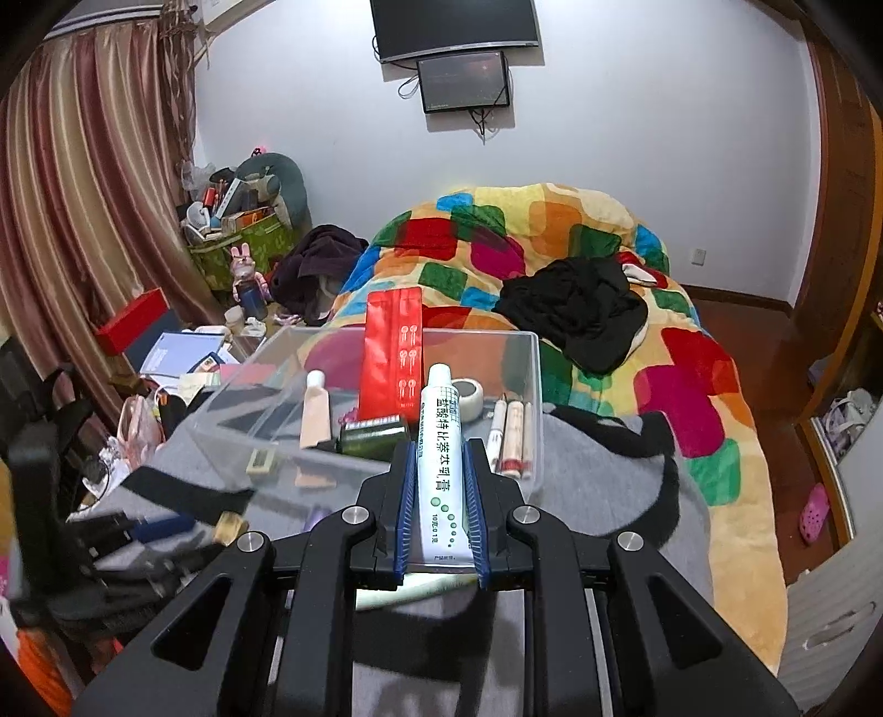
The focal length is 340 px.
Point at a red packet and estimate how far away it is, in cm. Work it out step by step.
Position in the image: (391, 384)
Endpoints: (364, 351), (422, 355)
Apparent size = √((422 − 364)² + (355 − 351)²) = 58 px
Physical size ≈ 5.3 cm
Depth = focal length × physical size / apparent size = 340 × 5.3 / 58 = 31.1 cm
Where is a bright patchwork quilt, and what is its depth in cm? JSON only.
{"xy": [458, 245], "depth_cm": 77.6}
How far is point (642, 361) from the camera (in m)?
0.495
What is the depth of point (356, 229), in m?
1.777
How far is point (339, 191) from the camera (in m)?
1.639
